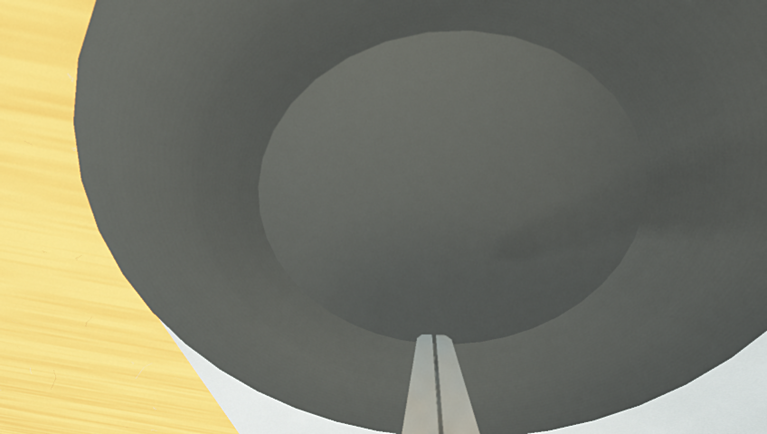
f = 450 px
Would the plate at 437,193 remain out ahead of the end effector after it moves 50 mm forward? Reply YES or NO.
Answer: NO.
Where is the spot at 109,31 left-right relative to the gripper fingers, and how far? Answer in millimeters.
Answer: Left: 65 mm.
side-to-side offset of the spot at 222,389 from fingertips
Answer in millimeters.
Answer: Left: 81 mm.
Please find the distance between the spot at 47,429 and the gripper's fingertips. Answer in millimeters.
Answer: 223 mm.
